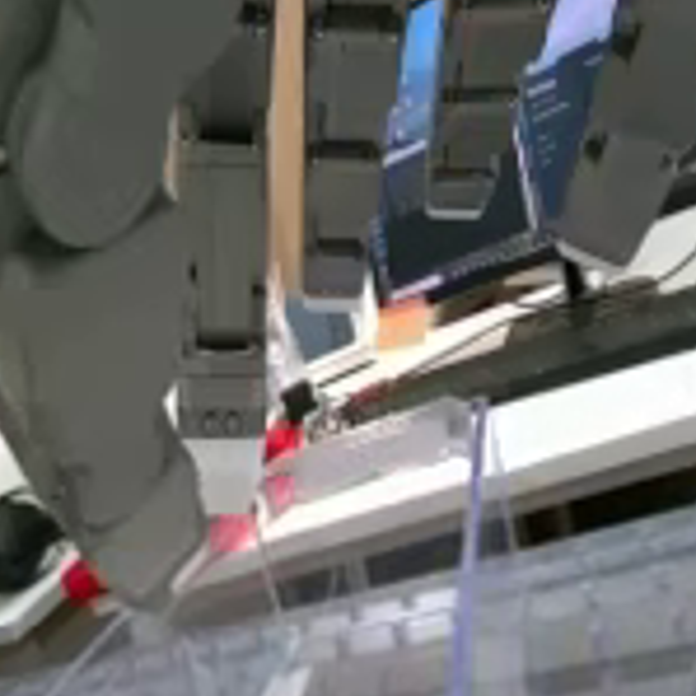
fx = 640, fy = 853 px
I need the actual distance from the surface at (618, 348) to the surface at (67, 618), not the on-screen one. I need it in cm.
66.7 cm
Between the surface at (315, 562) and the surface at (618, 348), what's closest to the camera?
the surface at (315, 562)
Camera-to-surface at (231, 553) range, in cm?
25.2 cm
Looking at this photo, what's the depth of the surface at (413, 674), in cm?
23.4 cm
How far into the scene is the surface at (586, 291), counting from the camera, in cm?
96.0 cm
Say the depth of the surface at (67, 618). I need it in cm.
74.1 cm
